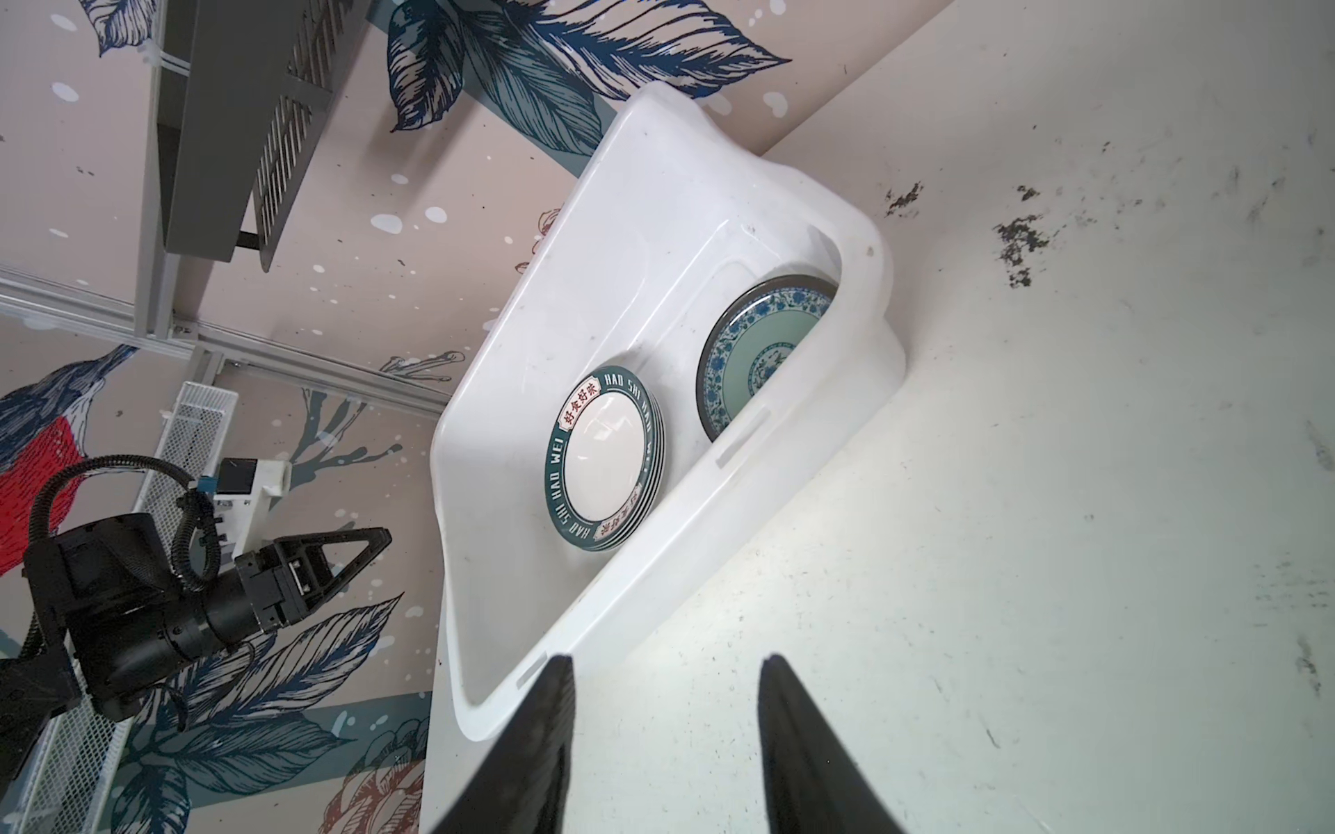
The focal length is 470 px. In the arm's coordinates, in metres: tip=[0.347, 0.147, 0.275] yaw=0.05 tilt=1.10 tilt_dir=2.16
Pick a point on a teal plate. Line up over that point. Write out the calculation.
Teal plate: at (781, 308)
Where the gripper would land: (989, 641)
Error right in the picture ≈ -0.088 m
Error up in the picture ≈ 0.239 m
Picture right, in the arm's axes = (cos(yaw), sin(yaw)) = (cos(0.05), sin(0.05)) = (0.999, 0.050)
Picture up, in the arm's axes = (-sin(yaw), cos(yaw)) = (-0.050, 0.999)
Move = error right × picture right + error up × picture up = -0.088 × (0.999, 0.050) + 0.239 × (-0.050, 0.999) = (-0.100, 0.234) m
New position = tip + move = (0.347, 0.147) + (-0.100, 0.234) = (0.247, 0.381) m
Length of the move = √((-0.100)² + 0.234²) = 0.254 m
Lined up already (within 0.02 m)? 0.254 ≥ 0.02, so no
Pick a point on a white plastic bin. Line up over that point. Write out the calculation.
White plastic bin: at (683, 221)
Where the gripper would land: (989, 641)
Error right in the picture ≈ -0.165 m
Error up in the picture ≈ 0.359 m
Picture right, in the arm's axes = (cos(yaw), sin(yaw)) = (cos(0.05), sin(0.05)) = (0.999, 0.050)
Picture up, in the arm's axes = (-sin(yaw), cos(yaw)) = (-0.050, 0.999)
Move = error right × picture right + error up × picture up = -0.165 × (0.999, 0.050) + 0.359 × (-0.050, 0.999) = (-0.183, 0.350) m
New position = tip + move = (0.347, 0.147) + (-0.183, 0.350) = (0.164, 0.497) m
Length of the move = √((-0.183)² + 0.350²) = 0.395 m
Lined up already (within 0.02 m)? 0.395 ≥ 0.02, so no
